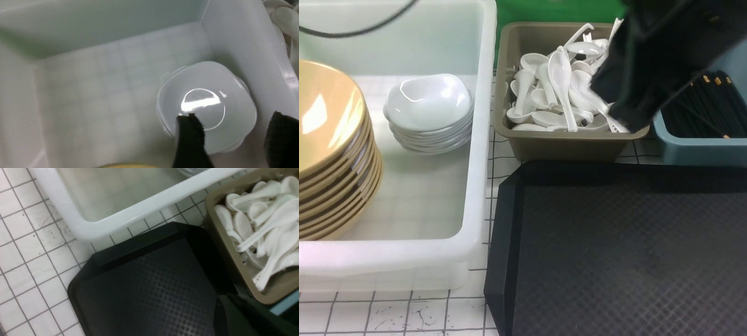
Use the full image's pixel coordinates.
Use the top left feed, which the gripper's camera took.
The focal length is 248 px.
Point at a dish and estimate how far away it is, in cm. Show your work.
Pixel: (220, 83)
Endpoints: (168, 79), (245, 137)
Size in the image = sqrt((245 - 168)^2 + (137 - 79)^2) = 96 px
Real size ≈ 12.7 cm
Depth = focal length * real size / size in the image = 248 * 12.7 / 96 = 32.8 cm
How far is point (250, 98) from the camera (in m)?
0.34
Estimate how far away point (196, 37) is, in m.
0.46
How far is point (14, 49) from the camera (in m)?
0.42
